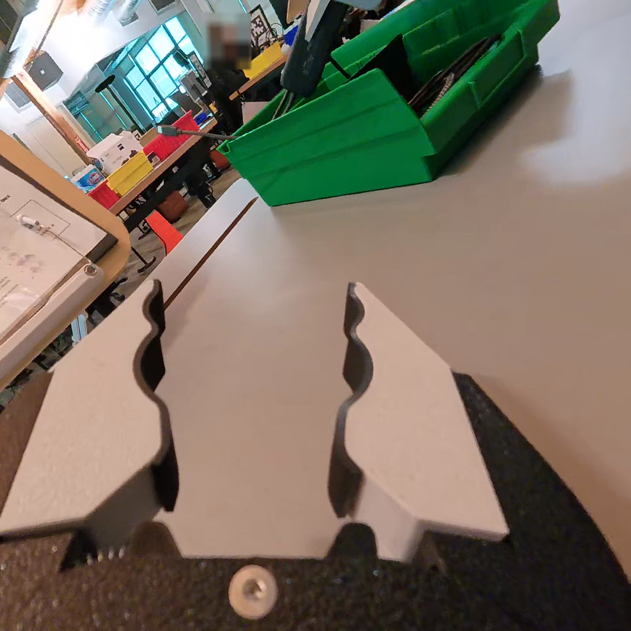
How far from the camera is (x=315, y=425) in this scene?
21.5 centimetres

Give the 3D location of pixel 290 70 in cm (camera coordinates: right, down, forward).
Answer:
(-3.3, -26.4, 42.7)

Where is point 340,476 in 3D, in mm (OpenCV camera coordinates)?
(4, 31, 75)

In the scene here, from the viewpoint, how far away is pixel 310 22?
15.56 inches

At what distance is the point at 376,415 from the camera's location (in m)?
0.08

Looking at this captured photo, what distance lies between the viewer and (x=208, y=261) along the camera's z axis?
0.53 meters

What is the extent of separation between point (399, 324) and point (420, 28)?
47.6 centimetres

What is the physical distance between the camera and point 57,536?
5.4cm

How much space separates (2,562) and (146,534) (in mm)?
20

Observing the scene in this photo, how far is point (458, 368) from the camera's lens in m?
0.20

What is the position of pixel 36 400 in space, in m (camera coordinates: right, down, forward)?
(-0.060, 0.018, 0.074)

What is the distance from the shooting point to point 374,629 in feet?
0.16

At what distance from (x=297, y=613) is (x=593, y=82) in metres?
0.42

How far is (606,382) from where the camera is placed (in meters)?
0.16

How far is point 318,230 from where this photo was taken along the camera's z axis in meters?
0.41
